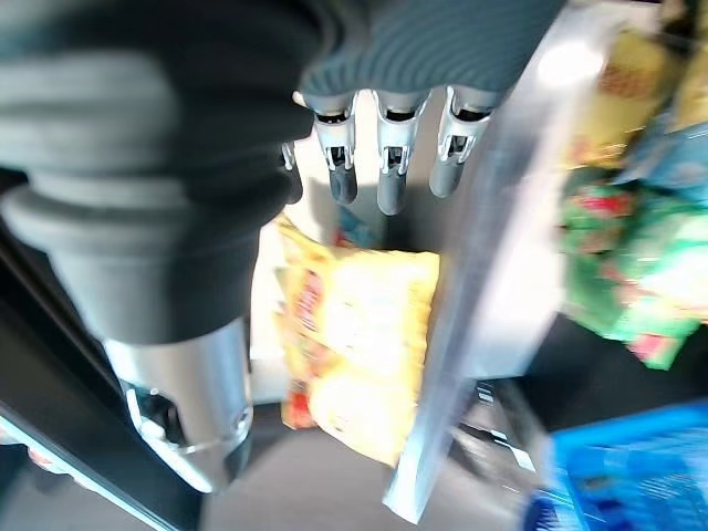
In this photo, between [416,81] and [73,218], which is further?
[416,81]

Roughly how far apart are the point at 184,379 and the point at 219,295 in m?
0.019

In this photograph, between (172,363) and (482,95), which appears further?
(482,95)

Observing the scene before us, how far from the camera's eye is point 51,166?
0.048m

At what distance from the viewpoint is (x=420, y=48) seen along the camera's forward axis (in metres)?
0.077

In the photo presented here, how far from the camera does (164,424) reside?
73mm

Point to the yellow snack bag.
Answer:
[354,343]

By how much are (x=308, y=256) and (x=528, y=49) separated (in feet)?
1.122

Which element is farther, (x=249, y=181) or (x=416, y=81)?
(x=416, y=81)

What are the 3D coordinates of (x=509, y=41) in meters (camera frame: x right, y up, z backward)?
(0.038, 0.054, -0.078)

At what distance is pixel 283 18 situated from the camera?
0.052 metres

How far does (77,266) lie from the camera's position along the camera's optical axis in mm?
55

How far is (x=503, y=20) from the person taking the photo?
0.240ft

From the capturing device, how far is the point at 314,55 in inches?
2.45

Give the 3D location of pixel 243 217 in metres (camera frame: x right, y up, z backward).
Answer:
(-0.016, 0.011, -0.061)

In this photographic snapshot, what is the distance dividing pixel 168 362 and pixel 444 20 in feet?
0.283

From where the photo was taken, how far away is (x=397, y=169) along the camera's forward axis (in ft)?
0.582

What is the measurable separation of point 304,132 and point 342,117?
0.272ft
